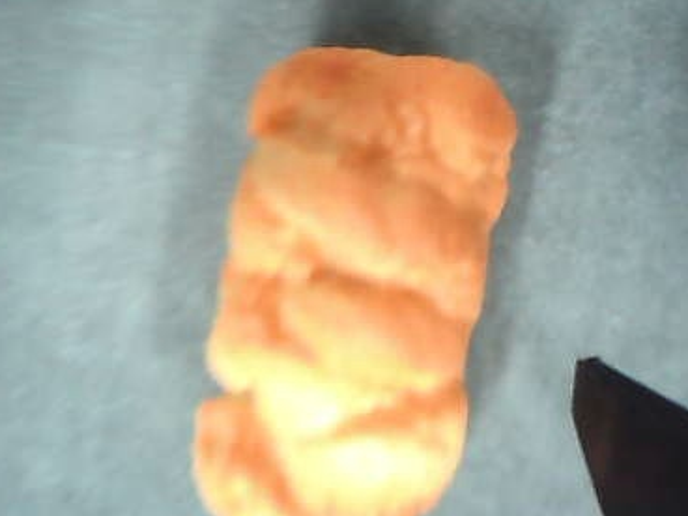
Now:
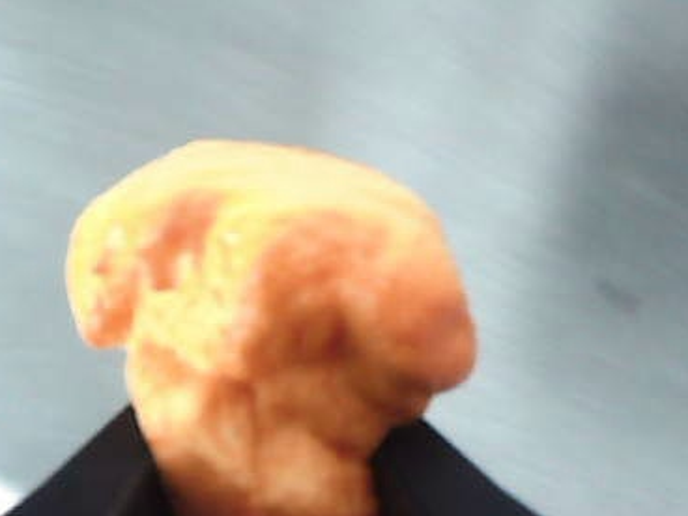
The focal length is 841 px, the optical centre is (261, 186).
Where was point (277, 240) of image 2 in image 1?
moved
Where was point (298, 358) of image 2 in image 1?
moved
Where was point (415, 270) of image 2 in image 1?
moved
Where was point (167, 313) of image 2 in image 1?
moved
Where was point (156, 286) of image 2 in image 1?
moved
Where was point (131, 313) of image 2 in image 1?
moved
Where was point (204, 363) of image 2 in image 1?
moved
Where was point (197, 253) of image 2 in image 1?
moved
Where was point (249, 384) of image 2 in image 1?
moved
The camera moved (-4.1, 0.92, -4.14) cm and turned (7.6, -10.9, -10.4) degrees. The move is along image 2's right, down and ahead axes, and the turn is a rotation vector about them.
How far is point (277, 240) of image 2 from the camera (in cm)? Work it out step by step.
Same point in image 1: it moved, so can't triangulate
Depth: about 8.4 cm
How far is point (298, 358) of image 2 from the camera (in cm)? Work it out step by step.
Same point in image 1: it moved, so can't triangulate
Depth: about 8.4 cm
